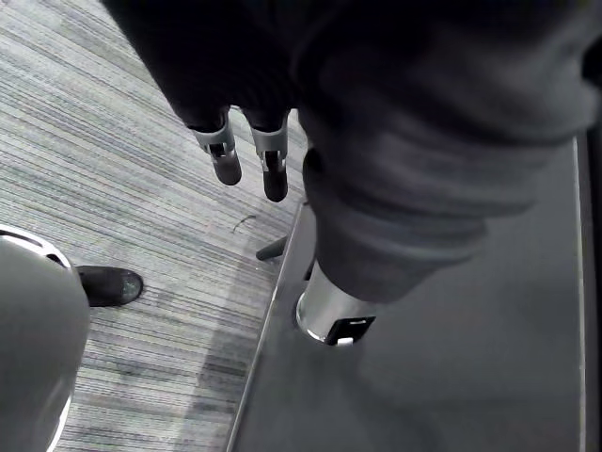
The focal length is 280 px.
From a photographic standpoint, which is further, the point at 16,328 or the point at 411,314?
the point at 411,314

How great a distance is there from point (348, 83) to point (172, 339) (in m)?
0.591

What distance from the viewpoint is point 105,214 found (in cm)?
50.7

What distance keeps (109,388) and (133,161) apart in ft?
1.311

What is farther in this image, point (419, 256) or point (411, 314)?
point (411, 314)

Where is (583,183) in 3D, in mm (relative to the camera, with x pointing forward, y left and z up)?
(138, -133, 25)

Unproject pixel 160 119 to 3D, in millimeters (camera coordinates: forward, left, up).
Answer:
(573, 297, 233)

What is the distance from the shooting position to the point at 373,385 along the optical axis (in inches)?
8.26

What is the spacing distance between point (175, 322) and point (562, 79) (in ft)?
1.983

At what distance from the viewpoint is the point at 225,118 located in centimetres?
13.4

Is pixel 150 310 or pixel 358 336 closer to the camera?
pixel 358 336

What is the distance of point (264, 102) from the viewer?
0.092m

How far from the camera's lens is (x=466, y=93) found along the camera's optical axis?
46 millimetres

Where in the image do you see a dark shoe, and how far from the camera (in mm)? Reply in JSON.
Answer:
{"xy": [108, 285], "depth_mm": 465}

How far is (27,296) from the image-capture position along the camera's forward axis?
0.479ft

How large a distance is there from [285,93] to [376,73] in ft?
0.141

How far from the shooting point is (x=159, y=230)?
0.546 metres

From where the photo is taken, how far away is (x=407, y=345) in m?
0.195
